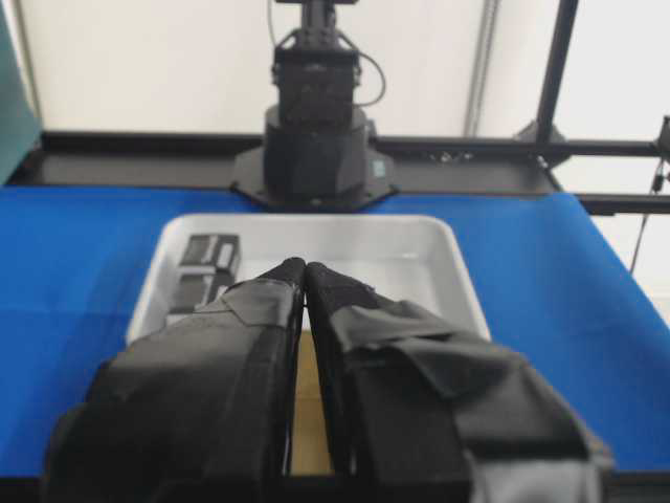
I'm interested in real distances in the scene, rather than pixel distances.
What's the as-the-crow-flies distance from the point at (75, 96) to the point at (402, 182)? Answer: Measured point to point, the point at (75, 96) and the point at (402, 182) are 813 mm apart.
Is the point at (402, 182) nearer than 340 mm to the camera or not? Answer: No.
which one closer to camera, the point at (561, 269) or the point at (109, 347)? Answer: In this photo, of the point at (561, 269) and the point at (109, 347), the one closer to the camera is the point at (109, 347).
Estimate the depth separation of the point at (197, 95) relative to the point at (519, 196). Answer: Relative to the point at (519, 196), the point at (197, 95) is further back by 520 mm.
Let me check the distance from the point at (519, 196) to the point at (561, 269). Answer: Measured point to point, the point at (519, 196) and the point at (561, 269) are 174 mm apart.
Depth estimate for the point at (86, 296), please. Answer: Seen from the camera, the point at (86, 296) lies at a depth of 617 mm.
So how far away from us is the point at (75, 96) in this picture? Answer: The photo places the point at (75, 96) at a depth of 1346 mm.
